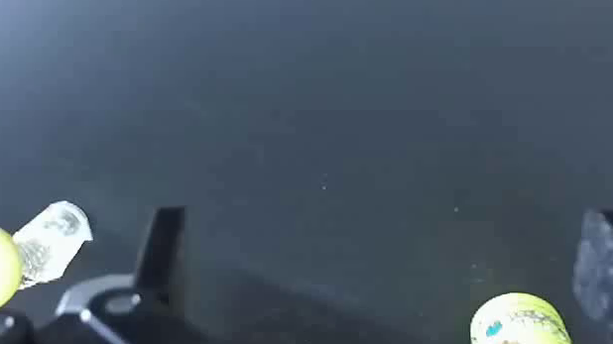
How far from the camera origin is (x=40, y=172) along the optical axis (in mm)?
700

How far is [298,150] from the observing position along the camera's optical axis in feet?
2.189

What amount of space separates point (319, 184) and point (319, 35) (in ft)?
0.458

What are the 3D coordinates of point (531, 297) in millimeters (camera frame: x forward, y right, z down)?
(697, 207, 117)

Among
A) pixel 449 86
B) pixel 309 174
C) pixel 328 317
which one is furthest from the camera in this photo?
pixel 328 317

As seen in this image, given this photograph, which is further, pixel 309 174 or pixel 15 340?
pixel 309 174

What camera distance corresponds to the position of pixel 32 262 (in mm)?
618

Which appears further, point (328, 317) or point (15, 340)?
point (328, 317)

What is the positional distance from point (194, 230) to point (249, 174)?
8.2cm

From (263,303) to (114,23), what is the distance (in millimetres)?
309

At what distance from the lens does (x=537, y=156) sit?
0.650 metres

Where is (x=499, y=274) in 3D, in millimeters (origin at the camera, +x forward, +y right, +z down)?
(695, 178, 95)

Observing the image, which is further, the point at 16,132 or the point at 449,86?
the point at 16,132

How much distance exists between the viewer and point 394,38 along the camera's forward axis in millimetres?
623

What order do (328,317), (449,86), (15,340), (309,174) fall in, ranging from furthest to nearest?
1. (328,317)
2. (309,174)
3. (449,86)
4. (15,340)

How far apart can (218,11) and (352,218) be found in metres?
0.227

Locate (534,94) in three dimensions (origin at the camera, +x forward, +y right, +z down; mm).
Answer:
(631, 191, -66)

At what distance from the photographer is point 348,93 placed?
2.112 ft

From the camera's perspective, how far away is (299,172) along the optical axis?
26.59 inches

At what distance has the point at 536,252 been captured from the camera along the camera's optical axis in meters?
0.684

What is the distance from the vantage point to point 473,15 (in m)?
0.611

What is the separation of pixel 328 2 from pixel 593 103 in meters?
0.238

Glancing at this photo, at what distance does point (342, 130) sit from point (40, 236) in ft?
0.951
